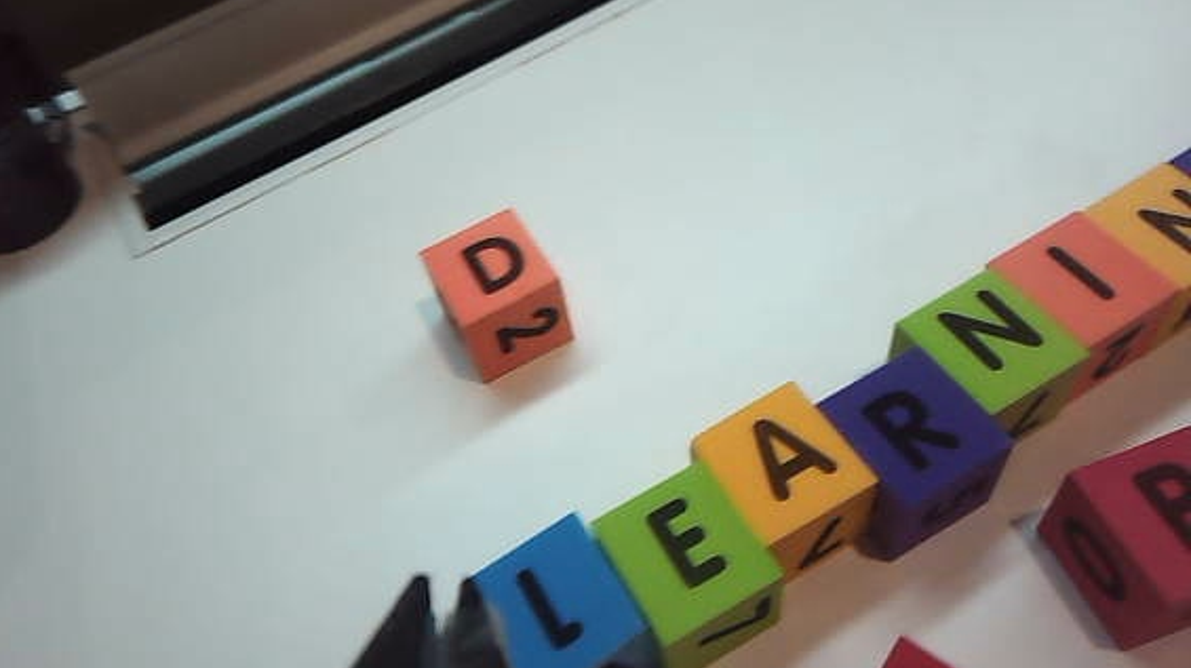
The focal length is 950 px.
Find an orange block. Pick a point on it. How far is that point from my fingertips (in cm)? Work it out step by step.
Where the fingertips would meet: at (440, 615), depth ≈ 9.5 cm
Orange block: at (496, 281), depth ≈ 43.3 cm
Forward = object depth - fingertip depth = 43.3 - 9.5 = 33.8 cm
Right of the fingertips ≈ -0.8 cm
Down from the fingertips ≈ -1.6 cm
Total distance = √(forward² + right² + down²) = √(33.8² + (-0.8)² + (-1.6)²) = 33.8 cm
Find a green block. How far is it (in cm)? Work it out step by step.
Position in the image: (707, 582)
Opposite edges: (645, 490), (735, 648)
Size in the image = √((735 - 645)² + (648 - 490)²) = 182 px
Physical size ≈ 6.6 cm
Distance = focal length · physical size / size in the image = 950 · 6.6 / 182 = 34.5 cm
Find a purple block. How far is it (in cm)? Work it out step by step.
Position in the image: (934, 449)
Opposite edges: (867, 376), (954, 521)
Size in the image = √((954 - 867)² + (521 - 376)²) = 169 px
Physical size ≈ 6.4 cm
Distance = focal length · physical size / size in the image = 950 · 6.4 / 169 = 36.0 cm
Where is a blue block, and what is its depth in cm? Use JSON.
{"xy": [580, 645], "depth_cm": 32.7}
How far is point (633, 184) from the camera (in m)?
0.525
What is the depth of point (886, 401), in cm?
36.6
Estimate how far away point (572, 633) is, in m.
0.330
